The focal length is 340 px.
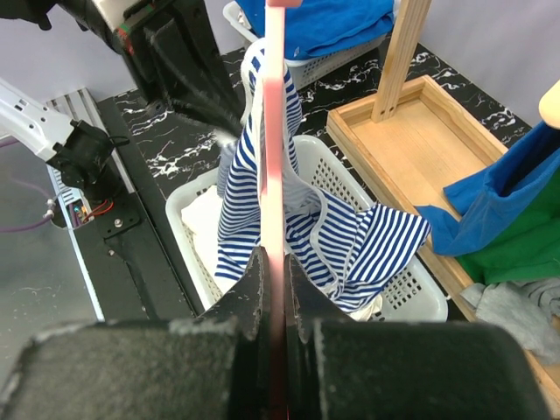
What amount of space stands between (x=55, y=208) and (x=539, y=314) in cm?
78.0

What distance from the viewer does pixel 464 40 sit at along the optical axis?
0.730 metres

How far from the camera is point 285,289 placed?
101mm

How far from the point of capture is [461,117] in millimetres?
650

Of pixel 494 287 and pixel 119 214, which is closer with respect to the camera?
pixel 494 287

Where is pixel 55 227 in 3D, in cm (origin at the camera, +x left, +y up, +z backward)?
(40.5, -2.4, -60.2)

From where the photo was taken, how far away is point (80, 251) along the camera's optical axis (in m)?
0.573

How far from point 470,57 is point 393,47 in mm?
298

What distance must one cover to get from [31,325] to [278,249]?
0.566 m

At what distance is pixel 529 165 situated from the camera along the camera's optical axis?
31.5 centimetres

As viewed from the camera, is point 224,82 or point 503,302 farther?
point 503,302

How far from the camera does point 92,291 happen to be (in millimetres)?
541

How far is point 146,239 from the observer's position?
58.3 centimetres

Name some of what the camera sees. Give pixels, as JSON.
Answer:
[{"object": "pink hanger", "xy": [276, 131]}]

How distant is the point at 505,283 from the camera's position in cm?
43.9

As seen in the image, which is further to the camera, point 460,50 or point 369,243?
point 460,50

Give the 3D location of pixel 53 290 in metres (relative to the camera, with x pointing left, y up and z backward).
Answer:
(0.369, -0.123, -0.544)

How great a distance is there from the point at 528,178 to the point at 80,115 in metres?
0.811
